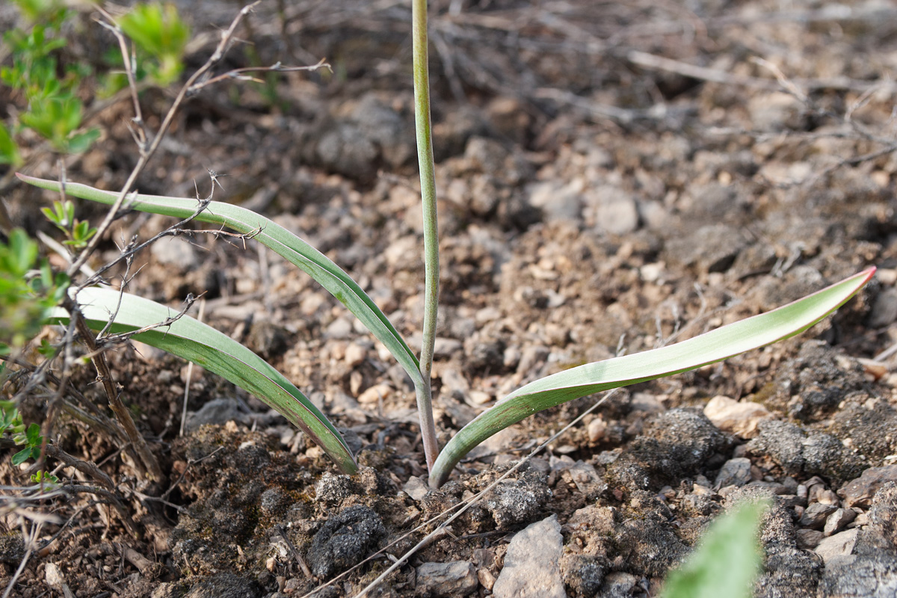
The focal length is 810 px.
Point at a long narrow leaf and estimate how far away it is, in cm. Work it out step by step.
Location: (646, 365)
Edges: (430, 472), (871, 272)
Size in pixels = √((871 − 430)² + (472 − 272)²) = 484 px
Actual size ≈ 14.2 cm
Depth = focal length × actual size ÷ size in pixels = 810 × 14.2 ÷ 484 = 23.8 cm
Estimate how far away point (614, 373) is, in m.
0.239
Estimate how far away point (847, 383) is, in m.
0.318
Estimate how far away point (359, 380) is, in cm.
35.2
